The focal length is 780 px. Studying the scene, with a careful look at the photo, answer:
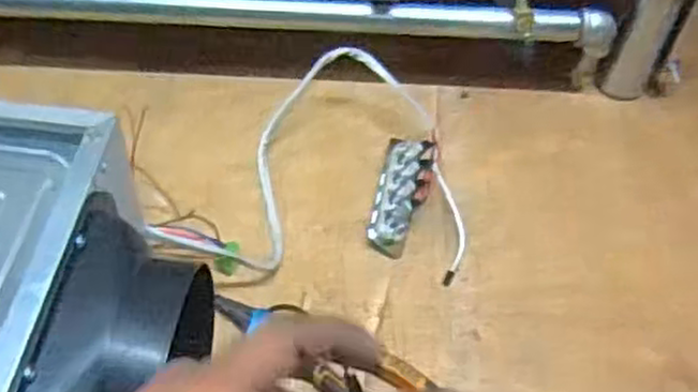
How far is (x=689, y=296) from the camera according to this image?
67.4 centimetres

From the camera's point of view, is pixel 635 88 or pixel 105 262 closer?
pixel 105 262

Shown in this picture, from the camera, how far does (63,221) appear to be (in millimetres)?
435

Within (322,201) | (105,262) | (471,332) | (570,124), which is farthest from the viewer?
(570,124)

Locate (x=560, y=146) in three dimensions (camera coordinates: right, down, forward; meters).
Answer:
(0.211, -0.051, 0.784)

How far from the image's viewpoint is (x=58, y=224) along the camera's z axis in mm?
434

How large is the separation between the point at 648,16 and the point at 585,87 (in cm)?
10.0

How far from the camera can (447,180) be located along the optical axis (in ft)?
2.484

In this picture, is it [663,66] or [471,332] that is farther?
[663,66]

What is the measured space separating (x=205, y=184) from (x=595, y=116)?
1.328ft

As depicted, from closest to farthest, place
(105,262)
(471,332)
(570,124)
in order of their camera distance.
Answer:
(105,262) < (471,332) < (570,124)

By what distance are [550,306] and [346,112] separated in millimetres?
281

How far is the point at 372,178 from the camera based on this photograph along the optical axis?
0.750m

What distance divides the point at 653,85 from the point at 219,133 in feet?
1.514

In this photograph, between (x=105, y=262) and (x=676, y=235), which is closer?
(x=105, y=262)

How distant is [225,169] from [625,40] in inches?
16.68

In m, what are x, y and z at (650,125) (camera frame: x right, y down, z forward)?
(0.308, -0.073, 0.805)

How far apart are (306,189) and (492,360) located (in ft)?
0.760

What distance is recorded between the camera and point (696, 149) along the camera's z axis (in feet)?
2.576

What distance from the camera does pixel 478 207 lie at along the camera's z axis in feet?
2.421

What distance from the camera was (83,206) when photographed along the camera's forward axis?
0.442 m

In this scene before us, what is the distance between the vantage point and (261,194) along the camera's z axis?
74.2cm

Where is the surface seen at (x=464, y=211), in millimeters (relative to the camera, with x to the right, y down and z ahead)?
(108, 14, 734)
